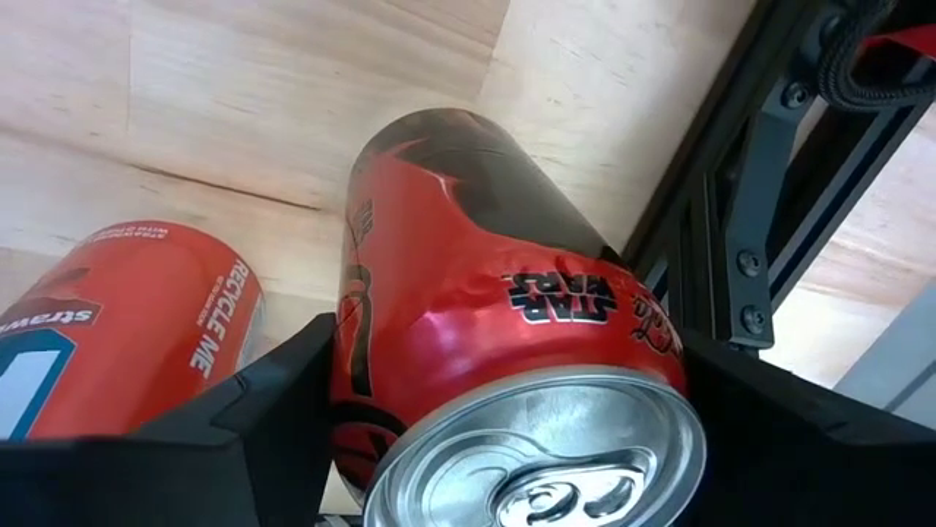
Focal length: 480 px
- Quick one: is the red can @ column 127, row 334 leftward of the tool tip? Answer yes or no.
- yes
